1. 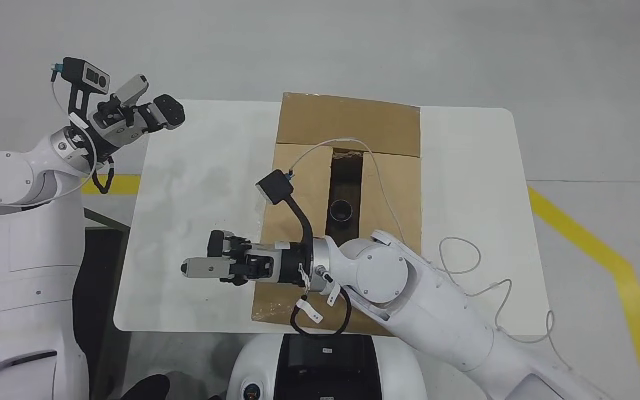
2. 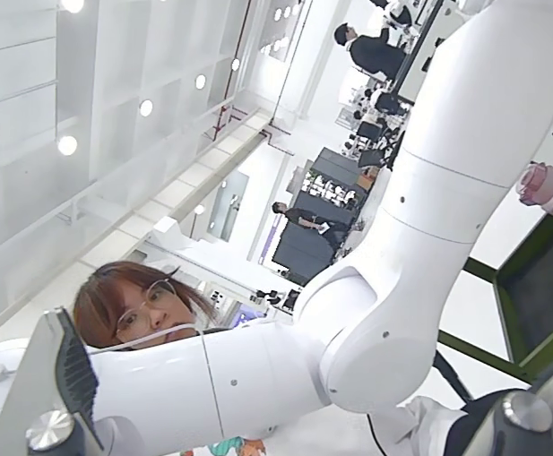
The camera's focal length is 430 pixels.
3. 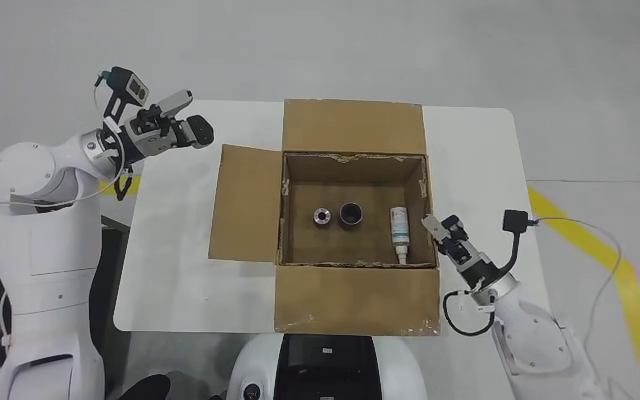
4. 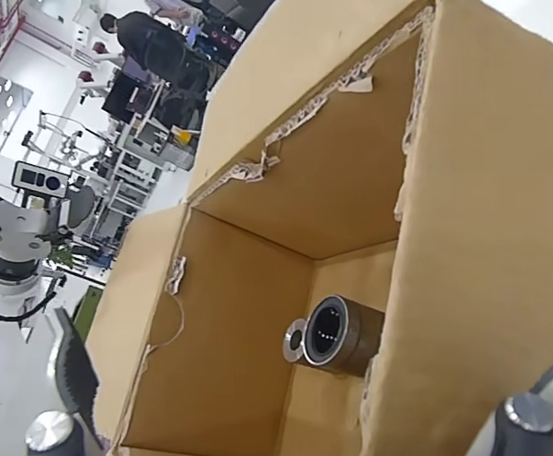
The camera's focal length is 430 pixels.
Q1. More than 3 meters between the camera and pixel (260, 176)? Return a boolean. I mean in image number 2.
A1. True

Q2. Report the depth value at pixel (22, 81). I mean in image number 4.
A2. 6.6 meters from the camera.

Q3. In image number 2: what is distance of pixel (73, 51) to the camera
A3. Depth: 4.8 meters.

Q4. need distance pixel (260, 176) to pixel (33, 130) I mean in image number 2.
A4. ~3.0 meters

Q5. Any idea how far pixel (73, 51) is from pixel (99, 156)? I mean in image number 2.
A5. 1.2 meters or so.

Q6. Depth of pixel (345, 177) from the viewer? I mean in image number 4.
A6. I'd say 0.3 meters.

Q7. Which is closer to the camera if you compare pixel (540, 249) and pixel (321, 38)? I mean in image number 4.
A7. Pixel (540, 249) sits closer.

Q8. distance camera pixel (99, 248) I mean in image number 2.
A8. It's about 5.8 meters away.

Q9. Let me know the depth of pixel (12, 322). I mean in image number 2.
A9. Looks like 4.9 meters.

